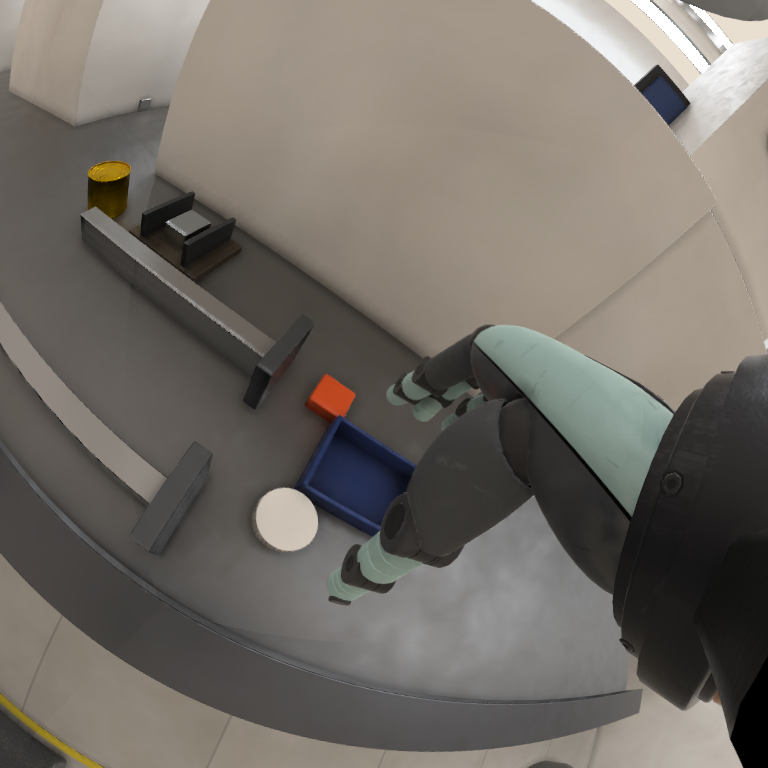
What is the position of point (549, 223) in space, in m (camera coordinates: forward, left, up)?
(0.365, -0.220, 0.213)

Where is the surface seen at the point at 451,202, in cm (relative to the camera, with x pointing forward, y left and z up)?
(39.2, -9.1, 24.4)

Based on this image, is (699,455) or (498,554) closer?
(699,455)

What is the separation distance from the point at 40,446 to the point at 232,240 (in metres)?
0.416

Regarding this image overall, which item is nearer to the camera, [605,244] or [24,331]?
[24,331]

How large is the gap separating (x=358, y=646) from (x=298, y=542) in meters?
0.142

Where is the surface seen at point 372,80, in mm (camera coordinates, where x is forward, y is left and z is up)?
(299, 15, 392)

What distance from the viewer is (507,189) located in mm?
355

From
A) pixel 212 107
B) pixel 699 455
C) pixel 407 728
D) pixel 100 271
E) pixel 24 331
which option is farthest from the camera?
pixel 212 107

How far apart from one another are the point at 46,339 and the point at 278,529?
1.184 ft

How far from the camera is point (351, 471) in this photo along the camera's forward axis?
393 millimetres

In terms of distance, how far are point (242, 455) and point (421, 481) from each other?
30.3cm

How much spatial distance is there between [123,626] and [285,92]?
0.636 metres

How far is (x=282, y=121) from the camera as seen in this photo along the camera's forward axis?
36.3 centimetres

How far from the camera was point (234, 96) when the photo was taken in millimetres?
340

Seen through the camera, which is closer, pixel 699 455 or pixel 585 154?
pixel 699 455

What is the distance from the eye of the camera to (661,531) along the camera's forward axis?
0.030m

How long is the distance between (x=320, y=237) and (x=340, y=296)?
11.0 cm

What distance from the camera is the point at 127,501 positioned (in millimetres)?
239

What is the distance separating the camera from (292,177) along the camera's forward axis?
425 millimetres

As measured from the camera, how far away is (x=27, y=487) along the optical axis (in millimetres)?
149

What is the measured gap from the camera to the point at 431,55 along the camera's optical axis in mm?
258

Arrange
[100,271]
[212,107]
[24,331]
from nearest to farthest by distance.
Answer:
[24,331] < [100,271] < [212,107]
